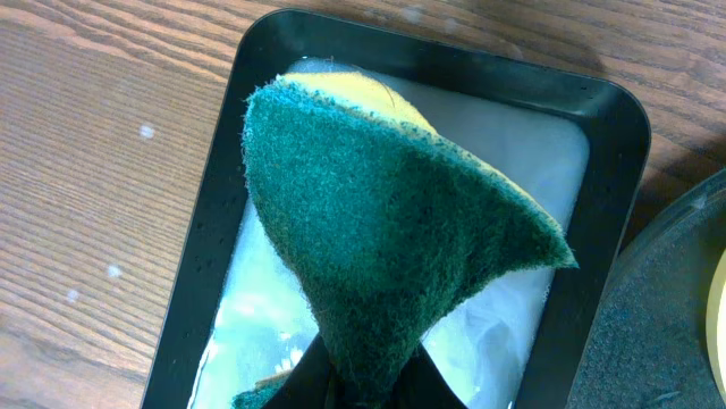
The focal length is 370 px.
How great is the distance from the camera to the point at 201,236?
185 millimetres

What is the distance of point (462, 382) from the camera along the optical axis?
0.20 meters

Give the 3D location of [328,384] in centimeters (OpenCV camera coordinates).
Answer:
(-0.6, 3.0, 6.2)

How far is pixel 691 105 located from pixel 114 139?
0.33 meters

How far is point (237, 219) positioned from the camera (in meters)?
0.21

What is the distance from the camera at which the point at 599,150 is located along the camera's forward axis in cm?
18.2

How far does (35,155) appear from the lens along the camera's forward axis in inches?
9.39

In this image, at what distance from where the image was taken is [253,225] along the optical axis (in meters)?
0.21

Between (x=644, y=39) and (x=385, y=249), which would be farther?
(x=644, y=39)

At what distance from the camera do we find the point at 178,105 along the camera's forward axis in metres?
0.23

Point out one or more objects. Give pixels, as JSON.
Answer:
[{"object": "folded sponge", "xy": [386, 227]}]

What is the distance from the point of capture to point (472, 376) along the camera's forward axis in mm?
195

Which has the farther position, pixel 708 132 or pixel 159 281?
pixel 159 281

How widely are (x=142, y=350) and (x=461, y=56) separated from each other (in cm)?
24.9

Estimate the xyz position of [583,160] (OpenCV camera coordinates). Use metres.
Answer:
(0.113, -0.023, 0.190)

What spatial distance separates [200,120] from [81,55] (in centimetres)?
9.5

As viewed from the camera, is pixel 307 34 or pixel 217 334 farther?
pixel 217 334

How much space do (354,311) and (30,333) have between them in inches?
11.22
